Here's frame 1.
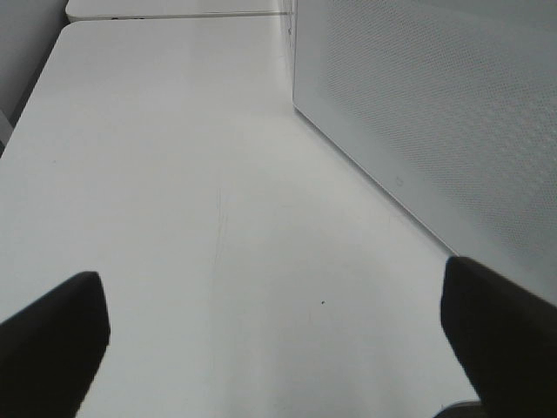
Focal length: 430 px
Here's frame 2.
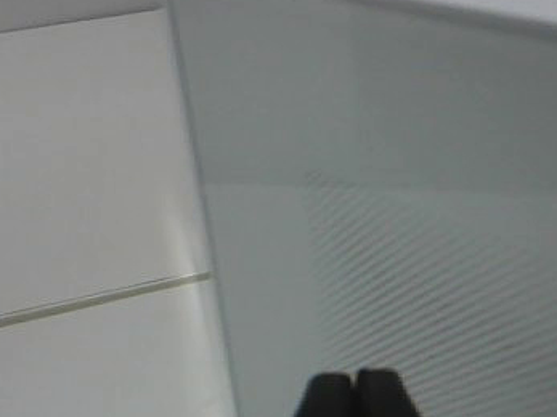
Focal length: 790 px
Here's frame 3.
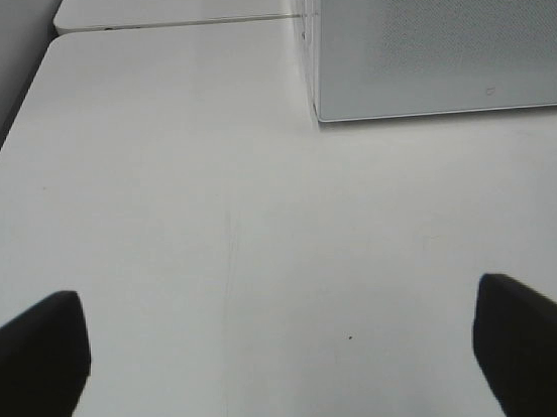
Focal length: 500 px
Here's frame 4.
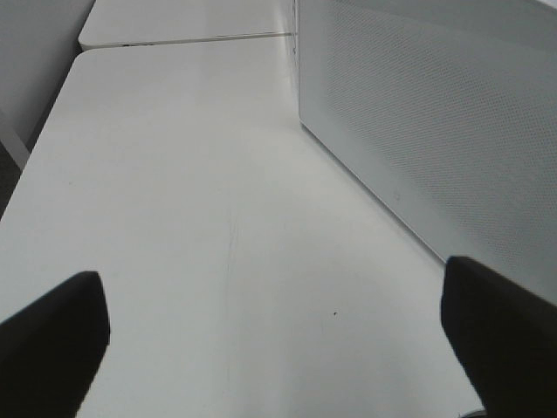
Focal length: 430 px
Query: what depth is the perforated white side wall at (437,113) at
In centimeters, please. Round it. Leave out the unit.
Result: 33
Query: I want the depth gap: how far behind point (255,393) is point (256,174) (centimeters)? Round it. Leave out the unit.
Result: 15
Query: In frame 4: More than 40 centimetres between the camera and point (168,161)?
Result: yep
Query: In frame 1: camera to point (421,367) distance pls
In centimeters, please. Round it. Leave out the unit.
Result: 34
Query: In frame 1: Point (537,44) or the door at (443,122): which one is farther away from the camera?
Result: door at (443,122)
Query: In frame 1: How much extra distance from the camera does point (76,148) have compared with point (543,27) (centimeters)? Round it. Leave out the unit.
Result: 25
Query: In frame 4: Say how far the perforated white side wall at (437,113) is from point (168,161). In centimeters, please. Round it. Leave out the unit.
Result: 32
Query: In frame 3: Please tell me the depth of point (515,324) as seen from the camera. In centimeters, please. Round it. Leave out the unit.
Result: 10
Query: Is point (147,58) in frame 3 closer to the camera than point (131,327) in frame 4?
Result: nope
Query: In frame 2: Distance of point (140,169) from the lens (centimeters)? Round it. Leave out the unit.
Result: 68
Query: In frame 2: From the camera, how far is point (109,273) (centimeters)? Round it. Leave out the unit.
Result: 54
